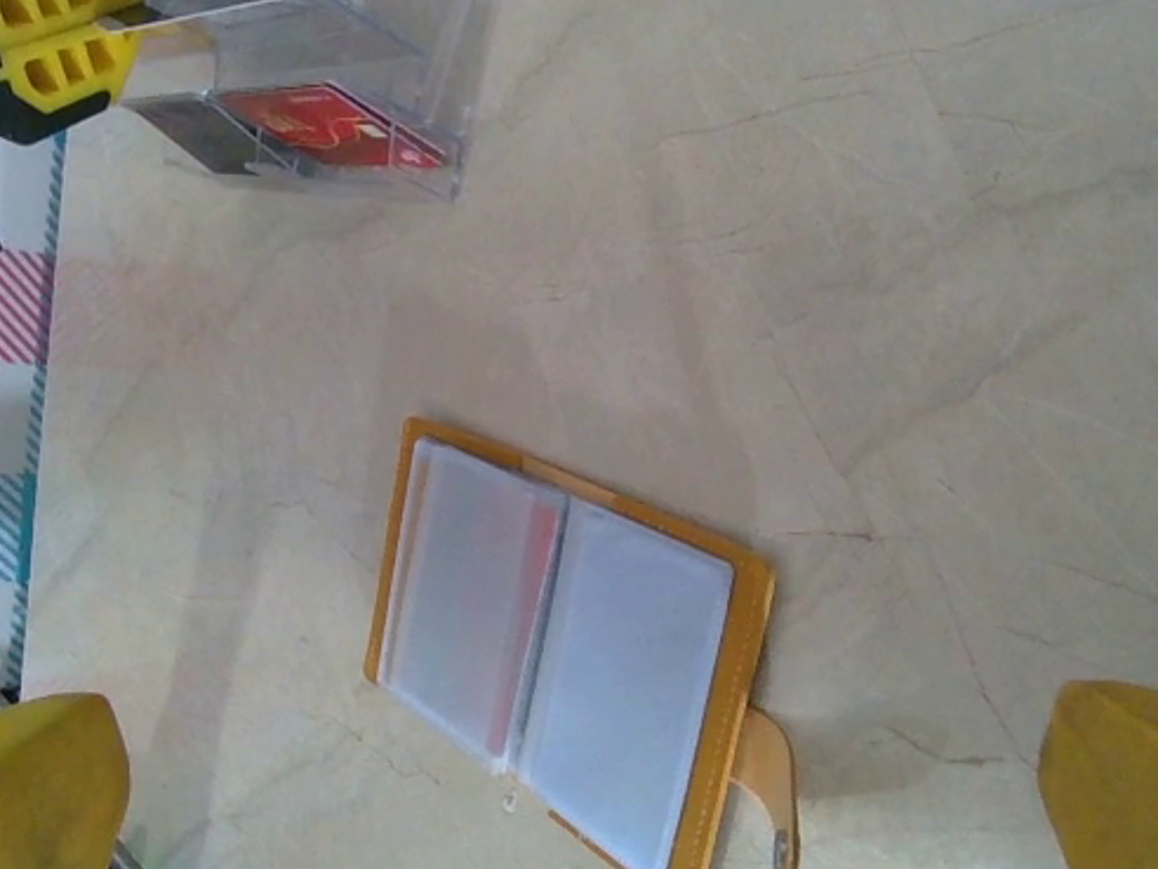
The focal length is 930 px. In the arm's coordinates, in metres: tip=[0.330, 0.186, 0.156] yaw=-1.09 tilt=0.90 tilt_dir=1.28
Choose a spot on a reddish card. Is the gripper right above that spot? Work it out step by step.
Reddish card: pixel (333, 128)
Where the gripper would land: (1032, 609)
Offset right in the picture ≈ -0.223 m
Offset up in the picture ≈ 0.166 m
Picture right, in the arm's axes = (cos(yaw), sin(yaw)) = (cos(-1.09), sin(-1.09)) = (0.462, -0.887)
Picture up, in the arm's axes = (-sin(yaw), cos(yaw)) = (0.887, 0.462)
Move = offset right × picture right + offset up × picture up = -0.223 × (0.462, -0.887) + 0.166 × (0.887, 0.462) = (0.044, 0.274) m
Target = tip + move = (0.330, 0.186) + (0.044, 0.274) = (0.374, 0.460) m
Length of the move = √(0.044² + 0.274²) = 0.278 m
Lined up (within 0.02 m)? 0.278 ≥ 0.02, so no
